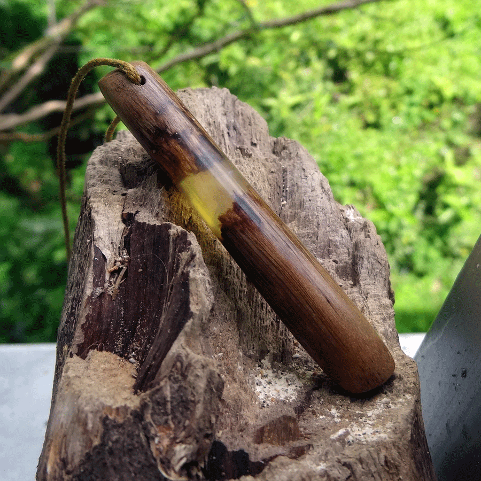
**Find the real distance, not the image one, between the olive green cord at (66, 122) and the yellow resin section at (208, 198).**
1.4 in

**What's the depth of the olive green cord at (66, 122) in this frame?**
4.8 in

**Camera distance of the yellow resin section?**
4.1 in

**I'd like the distance from the camera to the spot at (282, 356).**
4.3 in

**Where along the depth axis is the spot at (239, 241), counting from the camera?**
4.0 in

**Need depth of the spot at (118, 380) from the camera.**
3.7 in

**If I'm looking through this camera, how far away is the spot at (350, 356)?**
4.0 in

